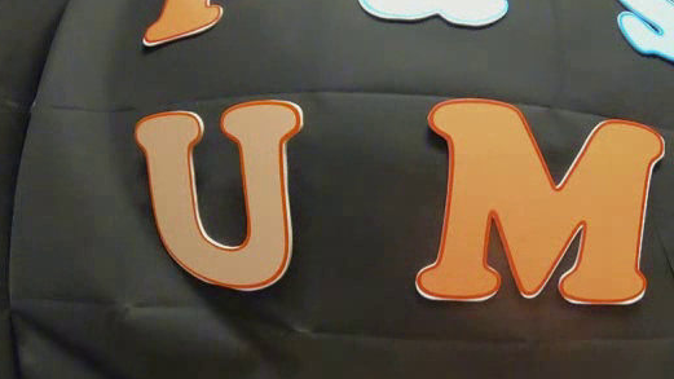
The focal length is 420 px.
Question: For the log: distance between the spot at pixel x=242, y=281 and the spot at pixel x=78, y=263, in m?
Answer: 0.346 metres

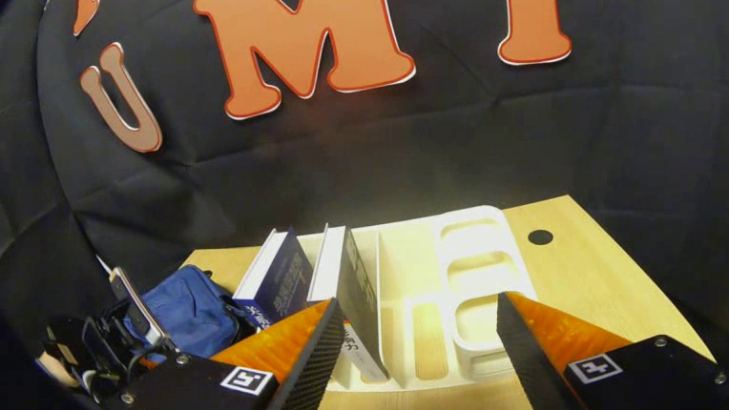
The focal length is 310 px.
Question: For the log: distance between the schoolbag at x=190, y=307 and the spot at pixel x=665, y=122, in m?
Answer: 1.157 metres

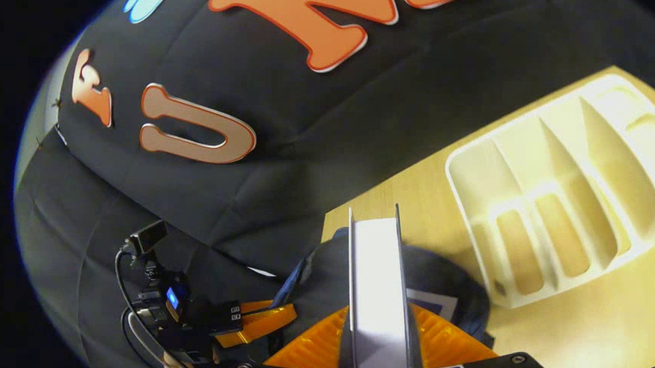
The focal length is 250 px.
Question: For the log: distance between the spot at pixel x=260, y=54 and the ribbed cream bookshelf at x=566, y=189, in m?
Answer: 0.558 metres

